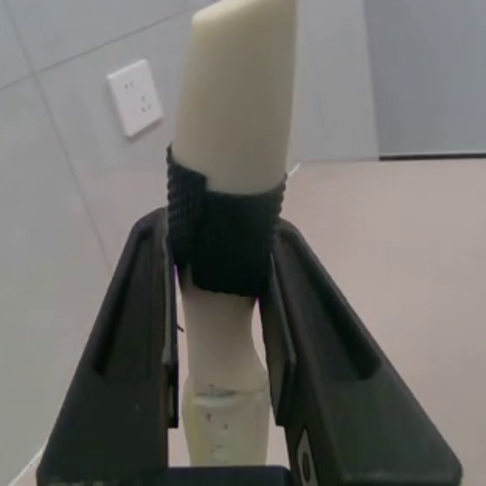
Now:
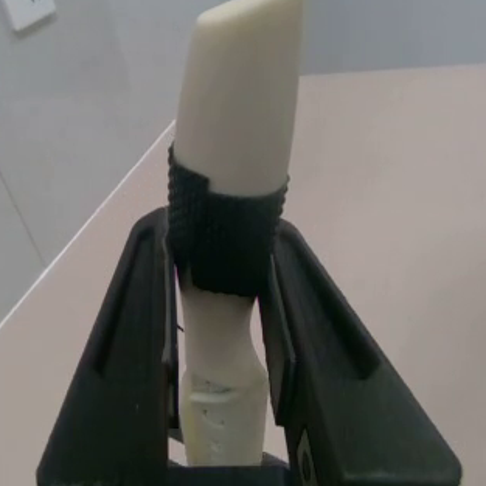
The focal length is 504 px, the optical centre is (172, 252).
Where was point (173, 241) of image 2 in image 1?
on the gripper
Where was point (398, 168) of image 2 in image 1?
[481, 262]
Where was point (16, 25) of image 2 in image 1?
[128, 131]
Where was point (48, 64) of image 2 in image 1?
[153, 159]
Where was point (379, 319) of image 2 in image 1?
[446, 418]
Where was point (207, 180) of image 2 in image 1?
on the gripper
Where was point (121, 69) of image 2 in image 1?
hidden
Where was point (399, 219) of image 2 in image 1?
[477, 316]
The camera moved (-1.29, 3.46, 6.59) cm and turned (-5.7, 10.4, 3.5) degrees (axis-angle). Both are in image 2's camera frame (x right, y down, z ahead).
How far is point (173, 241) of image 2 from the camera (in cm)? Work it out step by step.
In image 1: it moves with the camera, so can't triangulate
Depth ≈ 9.6 cm
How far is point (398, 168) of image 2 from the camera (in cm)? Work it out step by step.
In image 1: (481, 262)
Lens distortion: too large to triangulate
Depth ≈ 67.3 cm
